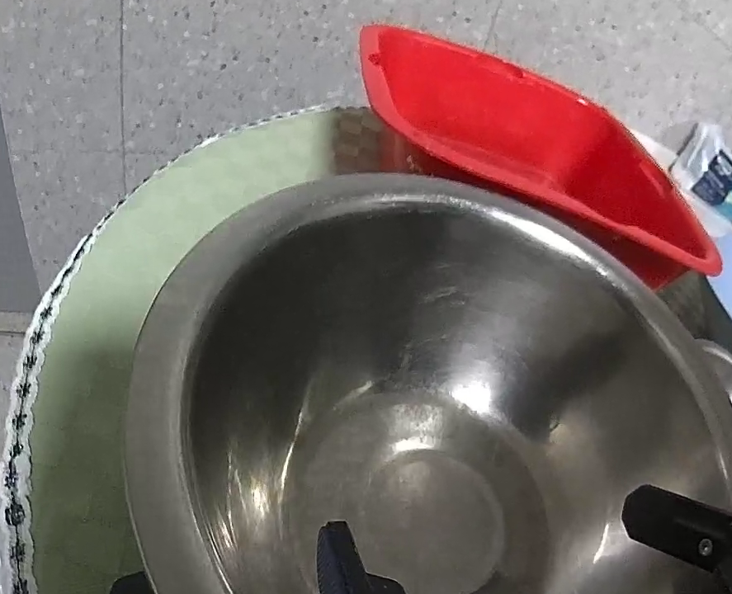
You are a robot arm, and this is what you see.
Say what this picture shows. A large shiny metal bowl sits on a round green surface with a lacy white edge, next to a red plastic container, with black gripper parts visible at the bottom.
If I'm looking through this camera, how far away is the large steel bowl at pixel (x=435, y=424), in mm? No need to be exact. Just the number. 219
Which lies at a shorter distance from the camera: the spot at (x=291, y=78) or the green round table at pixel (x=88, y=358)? green round table at pixel (x=88, y=358)
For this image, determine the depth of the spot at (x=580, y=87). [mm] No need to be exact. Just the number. 992
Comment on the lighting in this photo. The scene is well lit, with bright reflections on the shiny metal.
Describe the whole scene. A wide, empty metal bowl fills much of the view, resting on a round green-covered table with a white and dark lacy trim. A red plastic container sits behind it, and part of a white and blue package shows at the right edge. The floor is speckled grey, and black gripper parts reach in from the bottom and right.
